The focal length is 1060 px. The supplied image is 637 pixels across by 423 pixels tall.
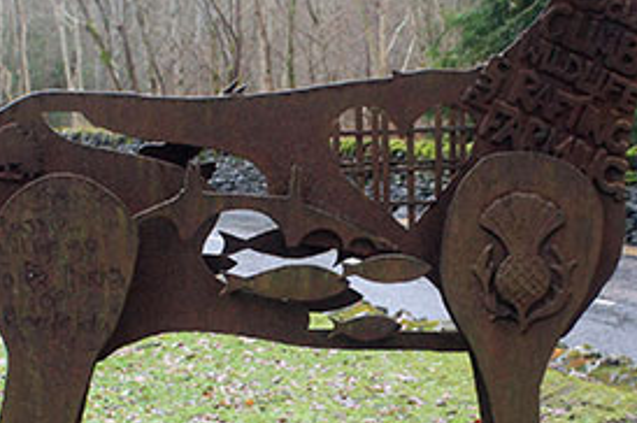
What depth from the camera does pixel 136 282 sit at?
468cm

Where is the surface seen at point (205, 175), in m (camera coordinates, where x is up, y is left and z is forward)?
(0.17, 0.53, 5.06)

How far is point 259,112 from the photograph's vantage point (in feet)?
15.2

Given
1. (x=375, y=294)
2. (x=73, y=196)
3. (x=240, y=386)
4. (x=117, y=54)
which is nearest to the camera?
(x=73, y=196)

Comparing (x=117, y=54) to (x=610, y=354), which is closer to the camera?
(x=610, y=354)

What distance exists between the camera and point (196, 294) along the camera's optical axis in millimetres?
4698

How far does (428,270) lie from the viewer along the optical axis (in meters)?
4.65

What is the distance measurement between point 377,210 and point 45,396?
1.67 metres

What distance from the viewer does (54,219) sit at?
178 inches

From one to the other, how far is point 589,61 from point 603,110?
0.72 feet

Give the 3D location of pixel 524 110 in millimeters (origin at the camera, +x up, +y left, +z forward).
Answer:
(437, -897, 4634)

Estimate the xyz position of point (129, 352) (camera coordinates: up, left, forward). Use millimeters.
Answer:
(-1383, 1856, 10326)

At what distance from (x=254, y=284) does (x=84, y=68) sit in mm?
35624

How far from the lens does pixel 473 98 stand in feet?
15.2

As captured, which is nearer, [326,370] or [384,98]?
[384,98]

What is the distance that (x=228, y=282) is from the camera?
15.3 ft

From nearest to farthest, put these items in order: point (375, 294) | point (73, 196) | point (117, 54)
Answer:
point (73, 196) → point (375, 294) → point (117, 54)

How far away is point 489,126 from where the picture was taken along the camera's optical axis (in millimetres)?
4635

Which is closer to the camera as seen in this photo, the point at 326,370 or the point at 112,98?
the point at 112,98

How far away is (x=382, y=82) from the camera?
4616 millimetres

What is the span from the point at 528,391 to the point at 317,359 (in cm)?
567

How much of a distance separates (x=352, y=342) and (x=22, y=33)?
30297mm

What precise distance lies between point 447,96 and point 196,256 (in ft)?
4.29
